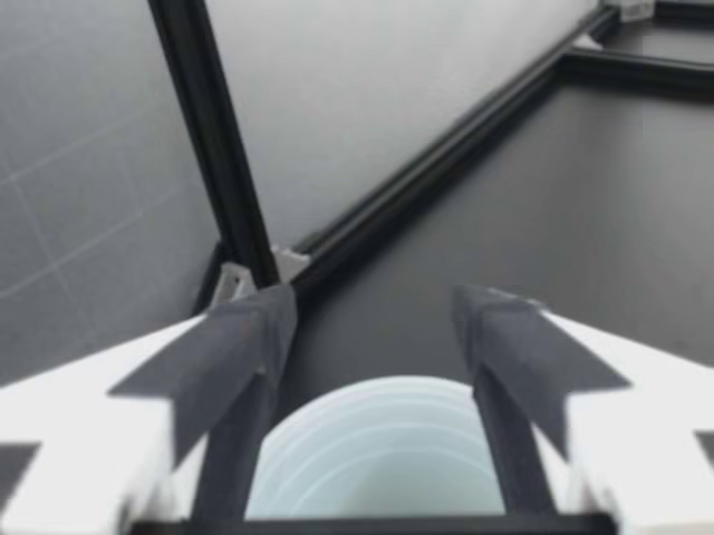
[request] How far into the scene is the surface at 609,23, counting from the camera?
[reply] 0.723m.
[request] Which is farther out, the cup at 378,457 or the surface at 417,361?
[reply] The surface at 417,361.
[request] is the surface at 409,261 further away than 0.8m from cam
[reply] No.
